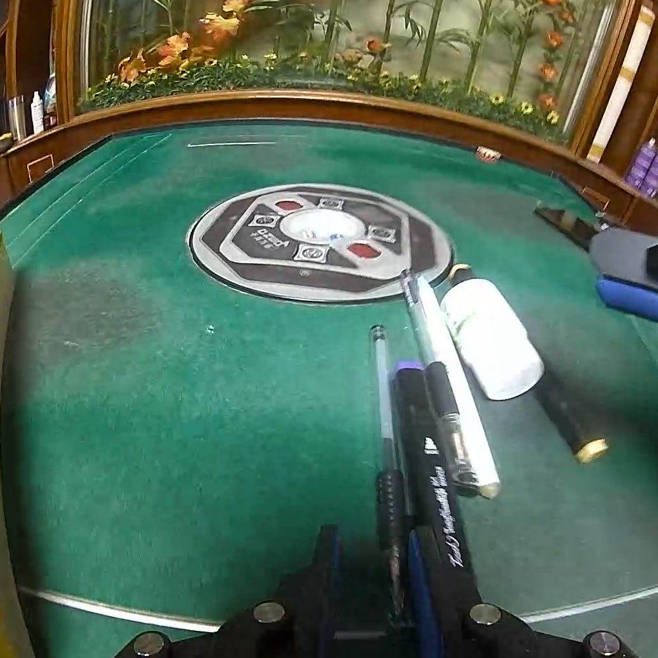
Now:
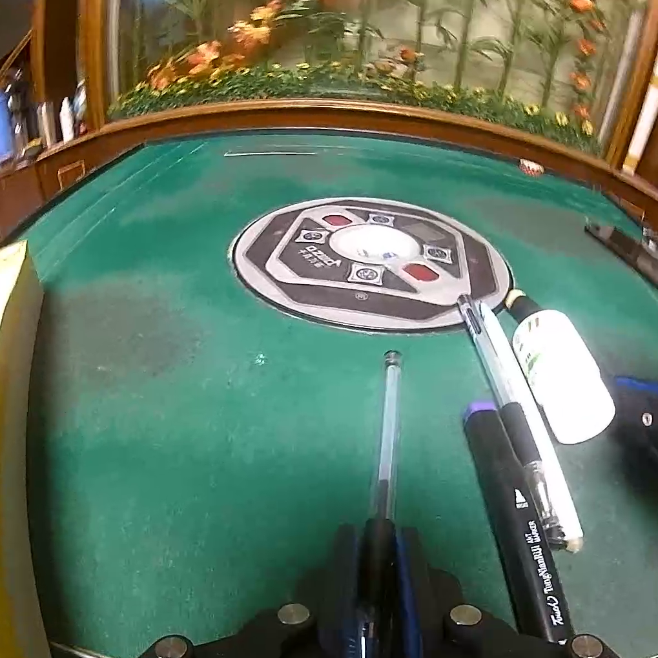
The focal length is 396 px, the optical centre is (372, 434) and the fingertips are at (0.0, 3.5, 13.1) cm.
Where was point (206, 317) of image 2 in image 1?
[164, 295]
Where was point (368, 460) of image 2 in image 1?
[306, 416]
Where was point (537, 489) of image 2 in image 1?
[452, 438]
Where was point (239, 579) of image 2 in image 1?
[188, 522]
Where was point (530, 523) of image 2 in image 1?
[437, 467]
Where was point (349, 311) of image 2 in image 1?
[294, 286]
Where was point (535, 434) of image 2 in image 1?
[456, 390]
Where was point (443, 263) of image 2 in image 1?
[386, 242]
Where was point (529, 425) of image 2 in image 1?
[450, 382]
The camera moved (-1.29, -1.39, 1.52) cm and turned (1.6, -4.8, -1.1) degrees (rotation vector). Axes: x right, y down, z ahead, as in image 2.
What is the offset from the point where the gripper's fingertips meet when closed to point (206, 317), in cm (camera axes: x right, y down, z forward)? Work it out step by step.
In image 1: (164, 295)
Lens distortion: too large to triangulate
Depth by eye ~ 19.2 cm
Right of the camera ~ -8.9 cm
Down from the camera ~ -6.2 cm
From the fingertips = (right, down, depth) - fingertips = (-8.9, -6.2, 19.2) - (0.0, 3.5, 13.1) = (-8.9, -9.7, 6.1) cm
Between the fingers? no
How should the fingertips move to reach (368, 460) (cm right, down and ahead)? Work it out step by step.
In image 1: (306, 416)
Lens distortion: small
Corrected for the turn = (306, 416) rotated by (-1.6, 4.8, 1.1) degrees = (340, 426)
Shift in y = 426 - 460 = -34 px
Pixels from centre = 426 - 434 = -8 px
Depth = (focal length * move down - pixels from centre * move ahead) / shift = (396 * (-1.39) - (-8) * 1.52) / (-34) = (-550.44 - (-12.16)) / (-34) = -538.28 / (-34) = 15.8 cm
Right of the camera = (x - centre x) * depth / focal length = (368 - 372) * 15.8 / 396 = -0.2 cm
Down from the camera = (y - centre y) * depth / focal length = (460 - 434) * 15.8 / 396 = 1.0 cm
From the fingertips = (right, down, depth) - fingertips = (-0.2, 1.0, 15.8) - (0.0, 3.5, 13.1) = (-0.2, -2.5, 2.7) cm
Between the fingers? no
